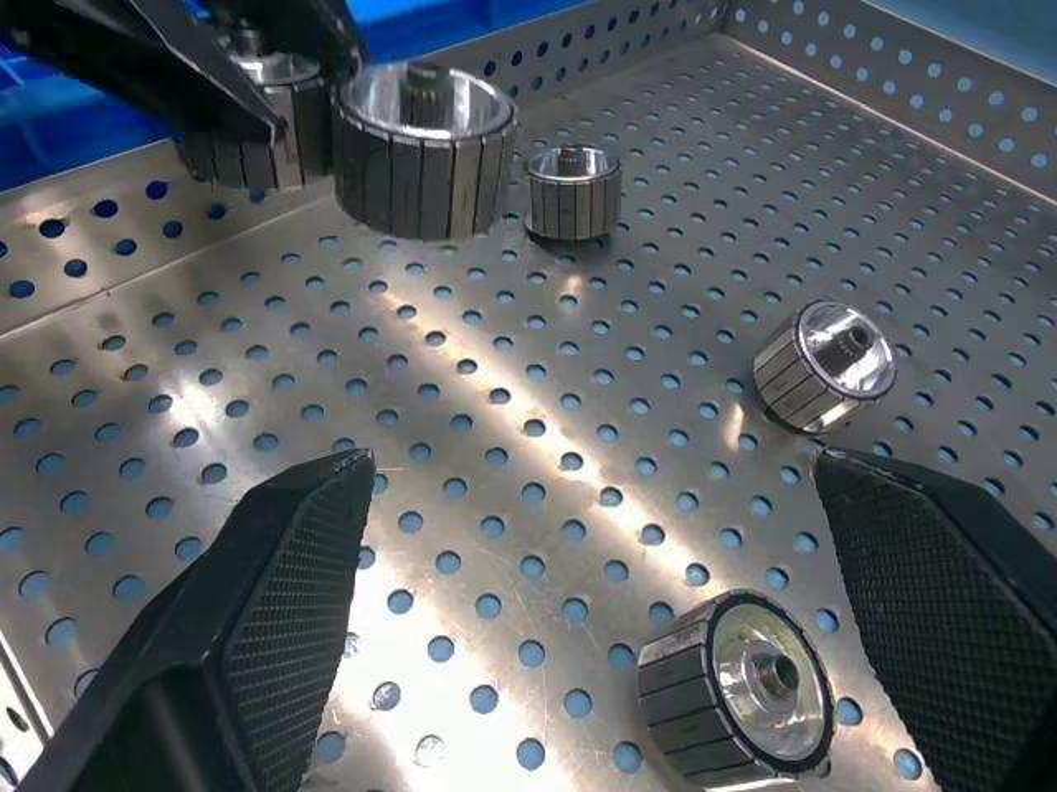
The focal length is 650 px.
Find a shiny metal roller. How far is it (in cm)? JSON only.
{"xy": [573, 180], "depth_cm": 25.4}
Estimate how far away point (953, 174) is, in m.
0.338
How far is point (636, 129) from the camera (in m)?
0.328
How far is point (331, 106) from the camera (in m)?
0.133
